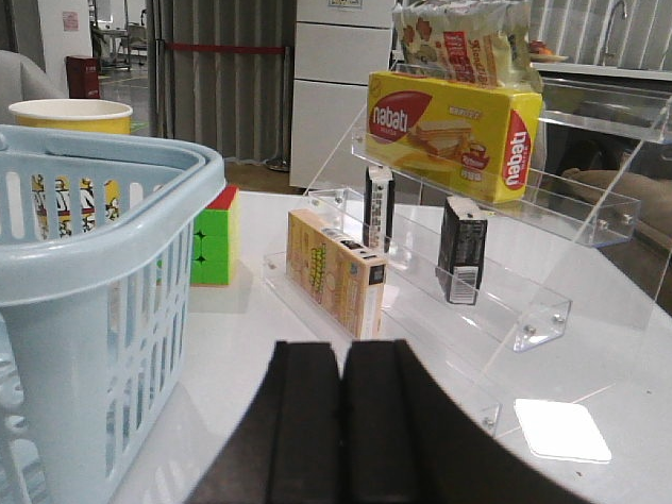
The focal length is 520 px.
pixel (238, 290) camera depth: 22.8 inches
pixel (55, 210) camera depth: 15.9 inches
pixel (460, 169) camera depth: 18.3 inches
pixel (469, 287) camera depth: 16.0 inches
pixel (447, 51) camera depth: 19.7 inches
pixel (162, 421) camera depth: 15.1 inches
